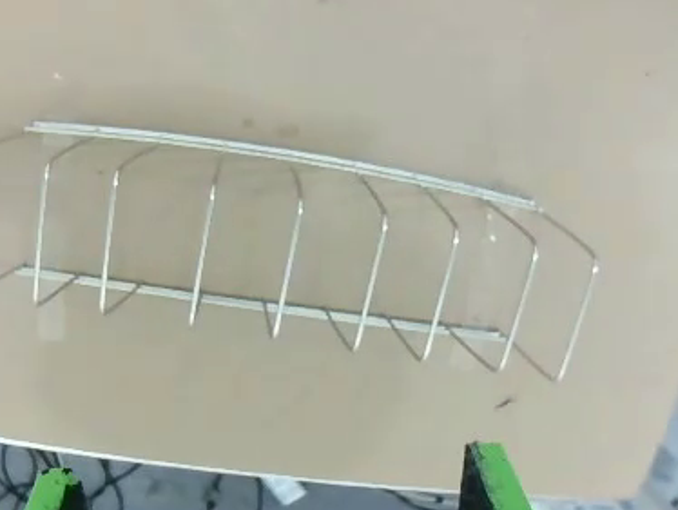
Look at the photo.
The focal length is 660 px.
Which object has the greater depth, the spot at pixel x=443, y=421 or the spot at pixel x=96, y=98?
The spot at pixel x=443, y=421

How far from the camera would you say the spot at pixel x=530, y=227 is? No need to be exact.
40cm

Give the depth of the spot at pixel x=252, y=231 relative to the camera. No need to be exact.
38cm

Distance of the spot at pixel x=428, y=29 from the lens? No need to be exact.
37cm

How far away from the viewer does the spot at pixel x=48, y=333 sit? No need to be exact.
38cm

the depth at the spot at pixel x=439, y=207? No need to be exact.
39cm

